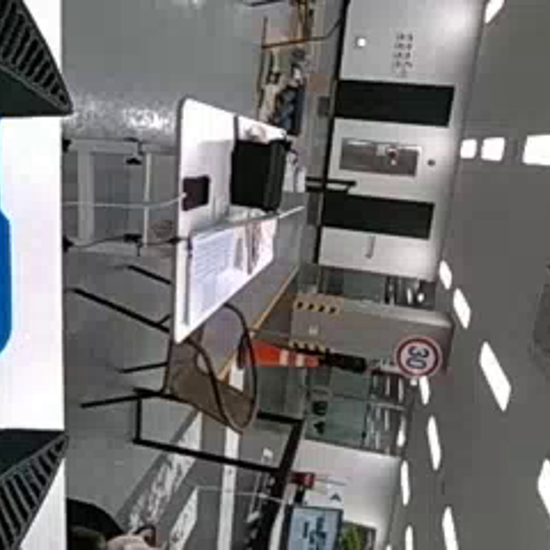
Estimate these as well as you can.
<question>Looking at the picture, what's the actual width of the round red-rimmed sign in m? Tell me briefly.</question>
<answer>Measured across, the round red-rimmed sign comes to 0.43m.</answer>
